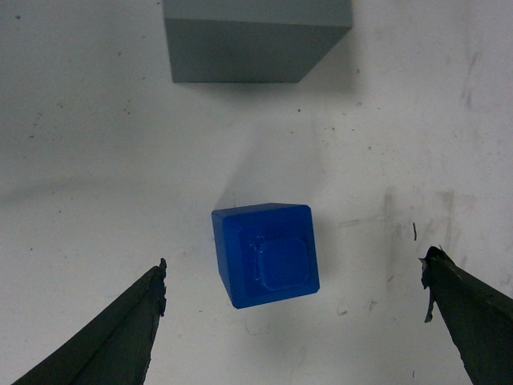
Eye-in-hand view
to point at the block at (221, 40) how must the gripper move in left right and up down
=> 2.6 cm to the left, 5.8 cm up
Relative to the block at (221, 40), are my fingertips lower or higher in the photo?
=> Lower
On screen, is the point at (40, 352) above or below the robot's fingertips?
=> Below
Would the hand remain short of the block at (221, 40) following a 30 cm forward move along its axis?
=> No
